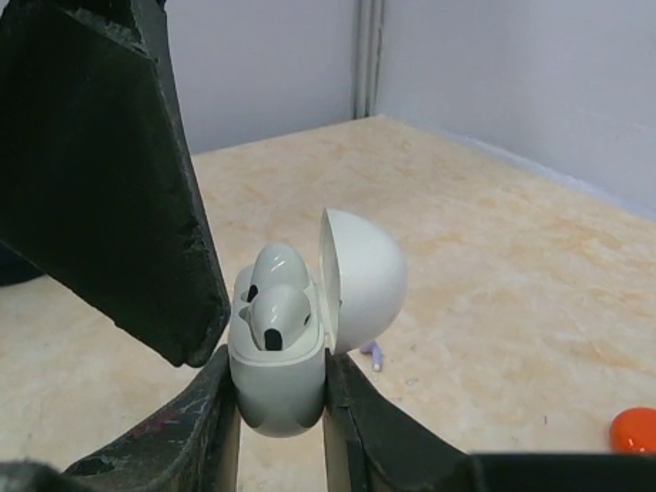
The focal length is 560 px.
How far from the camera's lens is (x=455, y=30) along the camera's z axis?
80.7cm

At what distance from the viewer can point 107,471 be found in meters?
0.068

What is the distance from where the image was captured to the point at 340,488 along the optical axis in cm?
9.3

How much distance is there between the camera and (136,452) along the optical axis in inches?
3.08

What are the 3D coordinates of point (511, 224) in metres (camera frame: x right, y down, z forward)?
(0.197, -0.022, 0.613)

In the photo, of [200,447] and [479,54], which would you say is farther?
[479,54]

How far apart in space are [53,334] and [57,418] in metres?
0.097

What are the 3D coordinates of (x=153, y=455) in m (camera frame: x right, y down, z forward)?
(-0.025, 0.030, 0.077)

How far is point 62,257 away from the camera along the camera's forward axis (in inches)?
4.03

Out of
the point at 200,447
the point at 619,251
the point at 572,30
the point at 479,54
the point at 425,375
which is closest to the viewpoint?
the point at 200,447

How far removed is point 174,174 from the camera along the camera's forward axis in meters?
0.100

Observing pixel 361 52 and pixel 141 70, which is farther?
pixel 361 52

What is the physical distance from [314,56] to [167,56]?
32.64 inches

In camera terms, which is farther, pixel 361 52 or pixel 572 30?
pixel 361 52

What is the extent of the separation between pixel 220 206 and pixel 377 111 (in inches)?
17.51

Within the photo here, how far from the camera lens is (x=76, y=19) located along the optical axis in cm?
10.7

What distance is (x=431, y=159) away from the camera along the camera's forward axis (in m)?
0.774

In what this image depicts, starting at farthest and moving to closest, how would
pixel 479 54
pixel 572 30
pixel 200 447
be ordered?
pixel 479 54
pixel 572 30
pixel 200 447

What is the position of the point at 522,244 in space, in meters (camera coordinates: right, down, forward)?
(0.197, -0.001, 0.576)

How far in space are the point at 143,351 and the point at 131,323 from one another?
0.344 meters

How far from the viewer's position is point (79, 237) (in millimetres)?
102

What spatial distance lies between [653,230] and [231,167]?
0.498 m

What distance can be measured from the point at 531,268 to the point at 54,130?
0.495 metres
